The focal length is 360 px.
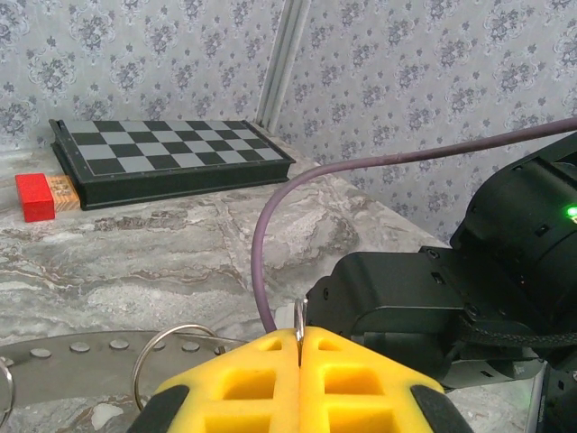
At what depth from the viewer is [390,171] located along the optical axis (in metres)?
0.779

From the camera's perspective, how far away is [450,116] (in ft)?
2.217

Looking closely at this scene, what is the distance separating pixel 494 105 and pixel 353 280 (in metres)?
0.614

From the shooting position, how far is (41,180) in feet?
1.404

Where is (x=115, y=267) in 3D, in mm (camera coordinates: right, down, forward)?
(-198, 56, 393)

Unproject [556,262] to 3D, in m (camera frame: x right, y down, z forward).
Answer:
(0.109, 0.019, 0.145)

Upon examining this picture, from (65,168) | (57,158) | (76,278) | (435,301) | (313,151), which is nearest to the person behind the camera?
(435,301)

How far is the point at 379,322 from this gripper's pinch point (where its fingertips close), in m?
0.073

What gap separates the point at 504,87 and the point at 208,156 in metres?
0.523

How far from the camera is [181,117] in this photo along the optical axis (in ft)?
2.440

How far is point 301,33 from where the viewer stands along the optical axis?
0.818m

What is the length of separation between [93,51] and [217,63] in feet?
0.838

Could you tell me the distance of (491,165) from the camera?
654 millimetres

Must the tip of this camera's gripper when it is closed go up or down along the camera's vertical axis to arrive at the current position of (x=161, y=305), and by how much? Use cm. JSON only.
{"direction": "down", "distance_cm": 5.8}

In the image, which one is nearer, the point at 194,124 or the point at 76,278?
the point at 76,278

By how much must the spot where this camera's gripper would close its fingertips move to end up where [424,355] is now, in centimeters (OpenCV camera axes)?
(6.1, 3.1, 7.5)

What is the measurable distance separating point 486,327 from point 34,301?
0.377m

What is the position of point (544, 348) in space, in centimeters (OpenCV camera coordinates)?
(11.3, 5.9, 15.6)

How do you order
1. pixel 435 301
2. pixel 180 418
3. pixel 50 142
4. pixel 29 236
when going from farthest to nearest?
pixel 50 142, pixel 29 236, pixel 435 301, pixel 180 418

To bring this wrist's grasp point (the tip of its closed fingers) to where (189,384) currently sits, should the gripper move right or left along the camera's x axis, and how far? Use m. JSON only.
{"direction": "left", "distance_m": 0.020}

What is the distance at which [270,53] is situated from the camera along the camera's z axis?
33.15 inches

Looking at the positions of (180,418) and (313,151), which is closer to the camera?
(180,418)

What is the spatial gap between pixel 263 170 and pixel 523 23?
490 mm

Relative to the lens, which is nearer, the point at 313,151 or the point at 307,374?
the point at 307,374

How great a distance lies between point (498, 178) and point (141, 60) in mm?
622

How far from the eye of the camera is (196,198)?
1.793ft

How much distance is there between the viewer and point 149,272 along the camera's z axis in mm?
401
